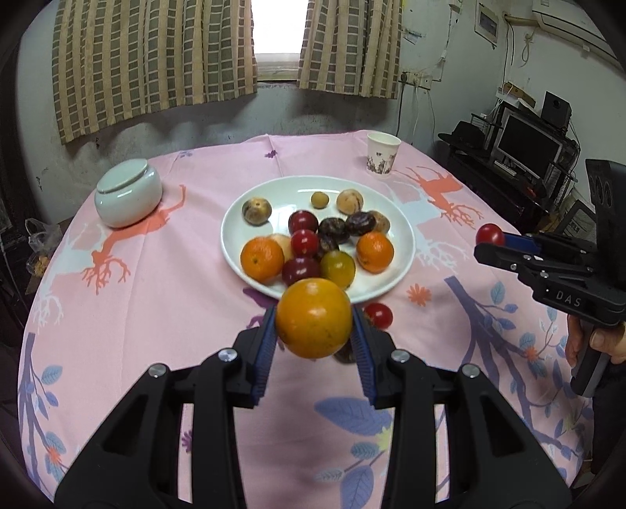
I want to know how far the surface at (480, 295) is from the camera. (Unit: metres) 0.275 m
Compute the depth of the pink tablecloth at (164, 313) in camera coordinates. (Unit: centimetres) 22.7 cm
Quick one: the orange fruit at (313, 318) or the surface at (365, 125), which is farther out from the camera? the surface at (365, 125)
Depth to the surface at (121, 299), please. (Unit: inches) 8.9 in
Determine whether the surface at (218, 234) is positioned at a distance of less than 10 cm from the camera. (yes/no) no
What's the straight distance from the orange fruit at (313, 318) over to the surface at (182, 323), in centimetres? 19.5 cm
